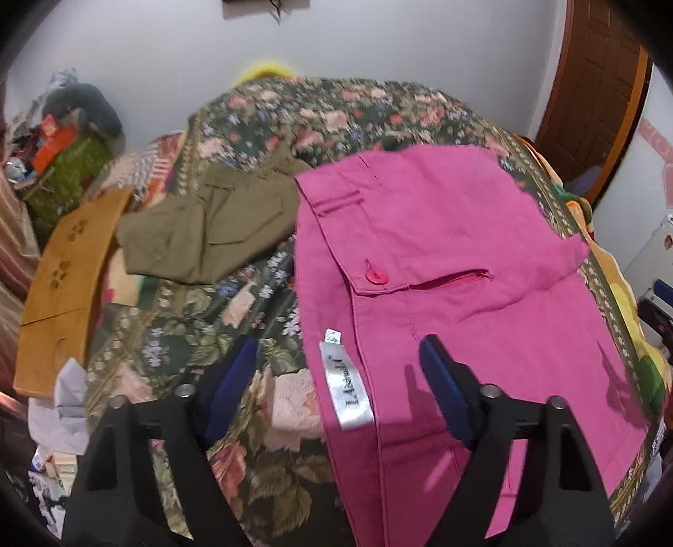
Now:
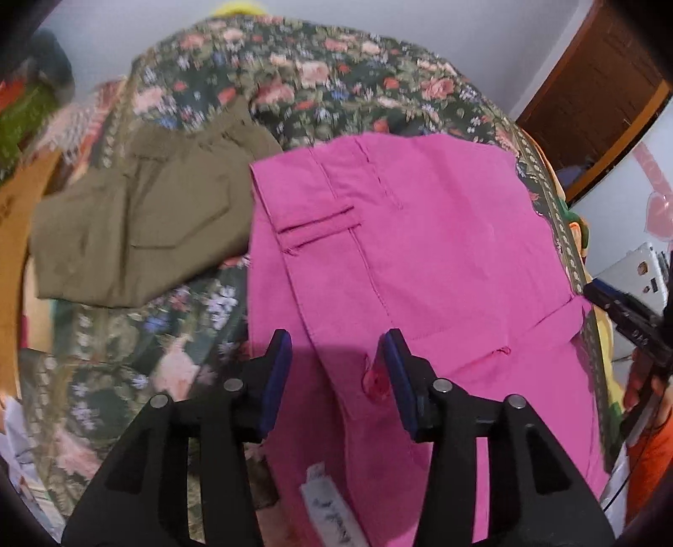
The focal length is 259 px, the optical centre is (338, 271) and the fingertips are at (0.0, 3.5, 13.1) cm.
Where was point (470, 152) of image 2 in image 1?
[447, 152]
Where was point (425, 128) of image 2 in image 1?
[415, 144]
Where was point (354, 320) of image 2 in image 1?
[360, 246]
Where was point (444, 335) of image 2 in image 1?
[428, 258]
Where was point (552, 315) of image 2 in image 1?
[537, 257]
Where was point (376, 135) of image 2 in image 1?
[374, 152]
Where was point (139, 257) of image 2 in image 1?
[215, 250]
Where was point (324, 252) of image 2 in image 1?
[341, 214]
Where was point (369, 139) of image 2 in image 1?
[368, 155]
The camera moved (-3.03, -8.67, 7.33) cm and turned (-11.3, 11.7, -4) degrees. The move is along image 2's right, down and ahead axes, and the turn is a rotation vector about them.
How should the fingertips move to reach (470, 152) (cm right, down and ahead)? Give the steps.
Same point in image 1: (447, 152)
Lens distortion: large, but it mostly cancels out here
Without the rotation = (447, 152) rotated by (11.3, -11.7, 4) degrees = (407, 101)
Parallax in x = 407 - 470 = -63 px
Pixels from centre = 407 - 338 = 69 px
Depth = (focal length · move right - pixels from centre · move ahead) / parallax = (259 · (-3.03) - 69 · 7.33) / (-63) = (-784.77 - 505.77) / (-63) = -1290.54 / (-63) = 20.5 cm
Right of the camera ≈ 12.7 cm
Down from the camera ≈ -11.3 cm
Offset = (right, down, depth) - fingertips = (12.7, -11.3, 20.5) - (0.0, 3.5, 13.1) = (12.7, -14.8, 7.4) cm
If I closed now, would that point be between the fingertips? no
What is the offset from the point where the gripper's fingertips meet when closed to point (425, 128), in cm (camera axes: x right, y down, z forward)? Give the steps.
Same point in image 1: (415, 144)
Lens distortion: large, but it mostly cancels out here
Without the rotation = (415, 144) rotated by (11.3, -11.7, 4) degrees = (377, 85)
Parallax in x = 377 - 425 = -48 px
Pixels from centre = 377 - 338 = 39 px
Depth = (focal length · move right - pixels from centre · move ahead) / parallax = (259 · (-3.03) - 39 · 7.33) / (-48) = (-784.77 - 285.87) / (-48) = -1070.64 / (-48) = 22.3 cm
Right of the camera ≈ 8.9 cm
Down from the camera ≈ -14.5 cm
Offset = (right, down, depth) - fingertips = (8.9, -14.5, 22.3) - (0.0, 3.5, 13.1) = (8.9, -18.0, 9.2) cm
If I closed now, would that point be between the fingertips? no
